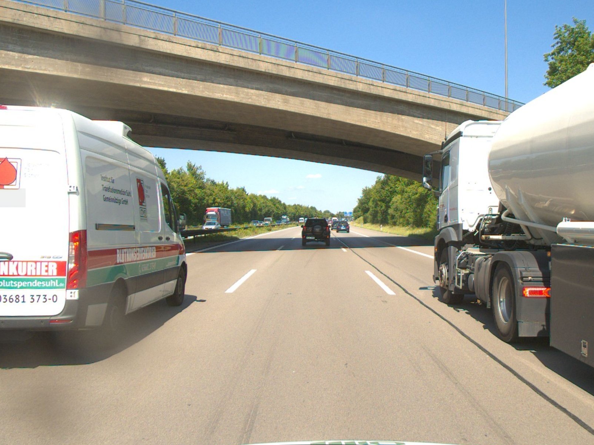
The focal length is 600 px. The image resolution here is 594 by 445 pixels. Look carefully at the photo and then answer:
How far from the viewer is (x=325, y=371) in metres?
6.13

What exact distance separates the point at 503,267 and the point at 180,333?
14.8ft

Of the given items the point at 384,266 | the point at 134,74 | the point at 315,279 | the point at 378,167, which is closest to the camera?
the point at 315,279

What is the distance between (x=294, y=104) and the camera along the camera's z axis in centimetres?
2790

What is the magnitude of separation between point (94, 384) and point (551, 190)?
543 cm

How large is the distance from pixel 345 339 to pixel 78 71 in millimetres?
17302

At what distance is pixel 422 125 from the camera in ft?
113

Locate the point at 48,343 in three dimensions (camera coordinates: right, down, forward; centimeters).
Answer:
(-216, 101, 534)

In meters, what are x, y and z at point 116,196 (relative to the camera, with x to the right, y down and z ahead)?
(-2.16, -0.30, 7.29)

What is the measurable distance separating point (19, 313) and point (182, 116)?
1002 inches

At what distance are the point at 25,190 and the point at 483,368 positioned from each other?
15.4 ft

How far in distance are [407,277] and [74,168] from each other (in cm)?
1171

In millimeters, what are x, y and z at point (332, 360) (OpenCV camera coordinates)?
(395, 1448, 6578)

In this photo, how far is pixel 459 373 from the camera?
604cm

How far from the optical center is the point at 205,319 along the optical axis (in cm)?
925

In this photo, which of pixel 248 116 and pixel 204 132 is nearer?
pixel 248 116

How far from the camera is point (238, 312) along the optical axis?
10.0m

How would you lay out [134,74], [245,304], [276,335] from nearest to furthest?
1. [276,335]
2. [245,304]
3. [134,74]

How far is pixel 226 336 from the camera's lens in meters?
7.96

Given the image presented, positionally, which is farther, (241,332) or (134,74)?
(134,74)

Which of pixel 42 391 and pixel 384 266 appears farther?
pixel 384 266

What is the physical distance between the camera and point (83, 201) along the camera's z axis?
245 inches

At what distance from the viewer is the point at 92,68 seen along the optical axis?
71.6 ft
